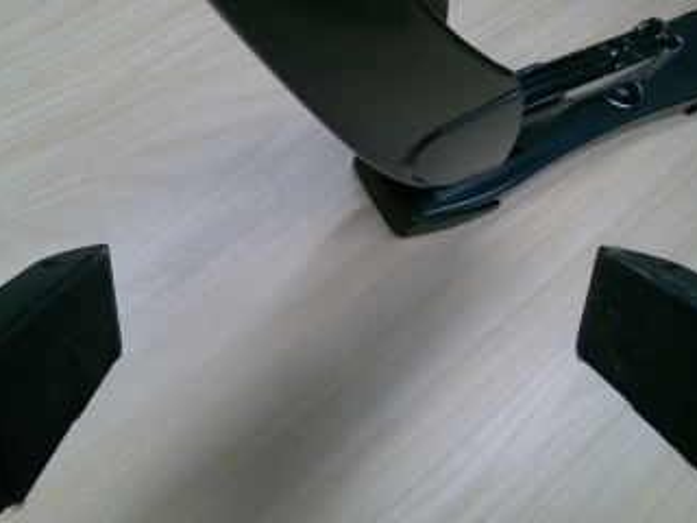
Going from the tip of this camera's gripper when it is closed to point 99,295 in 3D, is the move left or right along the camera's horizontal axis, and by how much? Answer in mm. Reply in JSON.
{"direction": "left", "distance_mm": 48}

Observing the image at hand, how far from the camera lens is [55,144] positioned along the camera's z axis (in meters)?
0.194

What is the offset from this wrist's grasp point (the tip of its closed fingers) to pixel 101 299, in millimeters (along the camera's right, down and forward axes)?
(-48, 5, -27)

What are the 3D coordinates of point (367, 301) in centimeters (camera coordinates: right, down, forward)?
(0.7, 1.6, 19.1)

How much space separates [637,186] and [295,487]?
20.8cm

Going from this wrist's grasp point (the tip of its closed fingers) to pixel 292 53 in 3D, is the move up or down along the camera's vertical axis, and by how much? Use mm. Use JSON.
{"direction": "up", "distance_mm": 38}

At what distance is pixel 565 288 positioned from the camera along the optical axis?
0.683 ft

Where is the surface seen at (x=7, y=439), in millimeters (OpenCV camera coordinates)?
(-45, 23, 59)

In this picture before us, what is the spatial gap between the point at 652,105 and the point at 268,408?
0.228 meters

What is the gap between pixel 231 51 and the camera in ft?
0.747

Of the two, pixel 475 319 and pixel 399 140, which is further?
pixel 475 319

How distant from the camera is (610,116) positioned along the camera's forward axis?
229 millimetres

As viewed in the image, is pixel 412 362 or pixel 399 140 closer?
pixel 399 140

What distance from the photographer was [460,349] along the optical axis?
7.47 inches

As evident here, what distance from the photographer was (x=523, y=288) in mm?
205

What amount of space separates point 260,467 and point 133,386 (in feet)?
0.175

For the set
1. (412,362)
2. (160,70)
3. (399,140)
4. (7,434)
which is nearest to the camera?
(7,434)

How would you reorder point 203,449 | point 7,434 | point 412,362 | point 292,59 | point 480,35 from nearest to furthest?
point 7,434 → point 292,59 → point 203,449 → point 412,362 → point 480,35

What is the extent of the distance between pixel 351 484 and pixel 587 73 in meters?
0.186

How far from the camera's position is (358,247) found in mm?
199

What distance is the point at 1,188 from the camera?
0.183m

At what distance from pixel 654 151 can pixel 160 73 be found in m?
0.246

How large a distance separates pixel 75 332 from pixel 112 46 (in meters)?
0.194

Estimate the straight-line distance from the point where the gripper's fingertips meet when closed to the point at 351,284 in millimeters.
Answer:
81

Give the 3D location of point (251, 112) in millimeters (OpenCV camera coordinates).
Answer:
(-45, -69, 216)

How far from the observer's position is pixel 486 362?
0.190 metres

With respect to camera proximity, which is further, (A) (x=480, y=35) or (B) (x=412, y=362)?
(A) (x=480, y=35)
